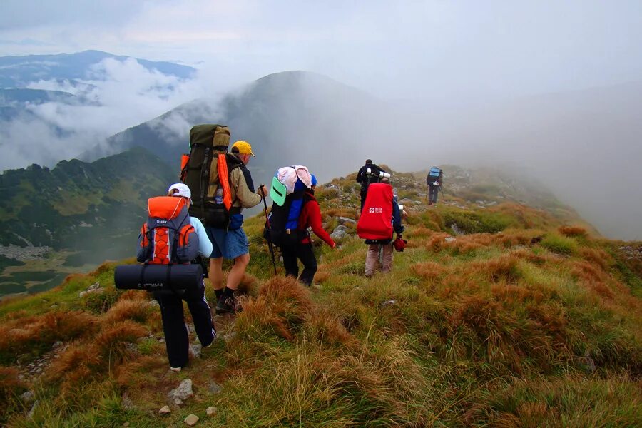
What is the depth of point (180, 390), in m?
4.566
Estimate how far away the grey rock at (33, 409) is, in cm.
445.9
